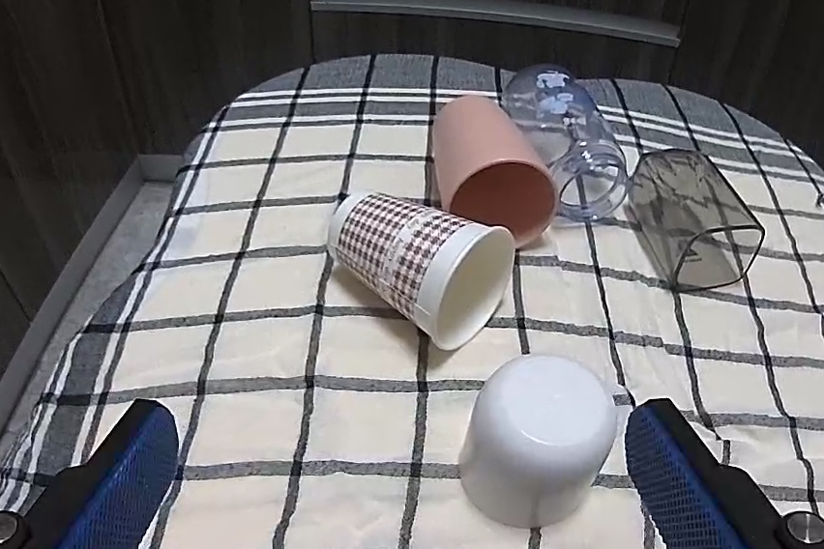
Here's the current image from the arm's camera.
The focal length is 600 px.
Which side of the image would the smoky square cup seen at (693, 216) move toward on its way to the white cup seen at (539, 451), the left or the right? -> Left
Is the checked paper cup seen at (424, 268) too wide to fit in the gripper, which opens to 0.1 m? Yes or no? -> No
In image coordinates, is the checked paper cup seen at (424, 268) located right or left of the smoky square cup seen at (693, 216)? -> Left
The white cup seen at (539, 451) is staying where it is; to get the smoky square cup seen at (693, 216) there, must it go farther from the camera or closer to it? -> Closer
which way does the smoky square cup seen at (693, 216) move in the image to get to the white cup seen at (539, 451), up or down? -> Down
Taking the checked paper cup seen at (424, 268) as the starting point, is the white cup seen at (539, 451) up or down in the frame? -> Down
